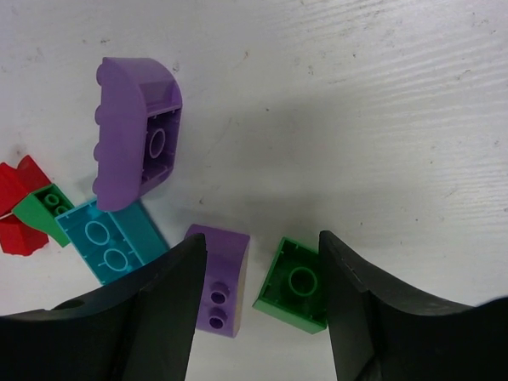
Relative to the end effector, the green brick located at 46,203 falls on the left.
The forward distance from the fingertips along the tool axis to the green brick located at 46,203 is 2.9 cm.
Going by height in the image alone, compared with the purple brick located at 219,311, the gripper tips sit higher.
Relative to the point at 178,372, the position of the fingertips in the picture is higher.
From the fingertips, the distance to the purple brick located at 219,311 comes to 4.9 cm.
